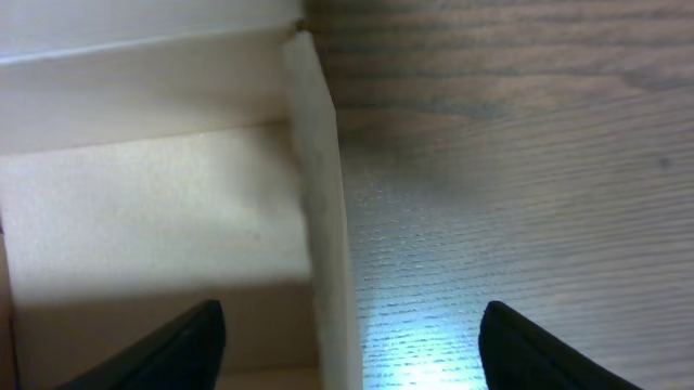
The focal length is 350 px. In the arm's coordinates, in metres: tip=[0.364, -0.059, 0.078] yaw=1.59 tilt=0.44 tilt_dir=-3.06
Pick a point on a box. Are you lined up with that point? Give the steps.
Box: at (171, 202)
Where the gripper would land: (352, 256)
Offset right in the picture ≈ -0.096 m
Offset up in the picture ≈ 0.028 m
Picture right, in the arm's axes = (cos(yaw), sin(yaw)) = (cos(1.59), sin(1.59)) = (-0.019, 1.000)
Picture up, in the arm's axes = (-sin(yaw), cos(yaw)) = (-1.000, -0.019)
Move = offset right × picture right + offset up × picture up = -0.096 × (-0.019, 1.000) + 0.028 × (-1.000, -0.019) = (-0.026, -0.097) m
New position = tip + move = (0.364, -0.059) + (-0.026, -0.097) = (0.338, -0.156) m
Length of the move = √((-0.026)² + (-0.097)²) = 0.100 m
Lined up (within 0.02 m)? 0.100 ≥ 0.02, so no
